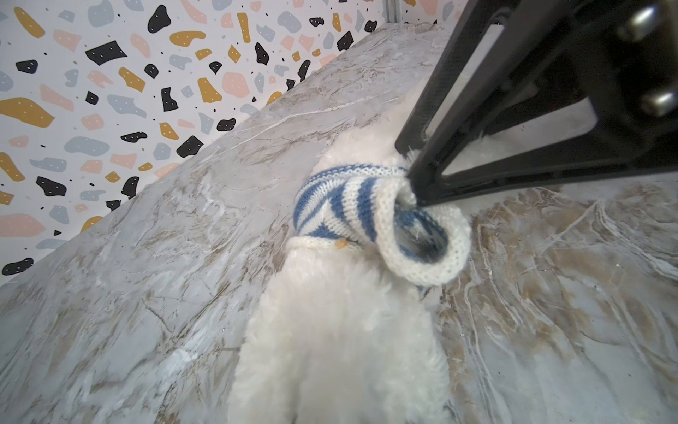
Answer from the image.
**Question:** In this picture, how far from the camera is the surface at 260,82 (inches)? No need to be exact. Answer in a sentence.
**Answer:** From the lens, the surface at 260,82 is about 23 inches away.

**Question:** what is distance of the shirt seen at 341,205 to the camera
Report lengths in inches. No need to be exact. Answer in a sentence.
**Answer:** Seen from the camera, the shirt seen at 341,205 lies at a depth of 4 inches.

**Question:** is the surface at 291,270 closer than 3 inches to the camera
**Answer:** nope

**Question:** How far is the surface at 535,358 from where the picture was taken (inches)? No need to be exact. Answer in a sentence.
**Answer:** Along the camera's viewing axis, the surface at 535,358 is 7 inches out.

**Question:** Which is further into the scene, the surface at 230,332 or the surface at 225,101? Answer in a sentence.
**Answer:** Comparing the surface at 230,332 with the surface at 225,101, the object at greater depth is the surface at 225,101.

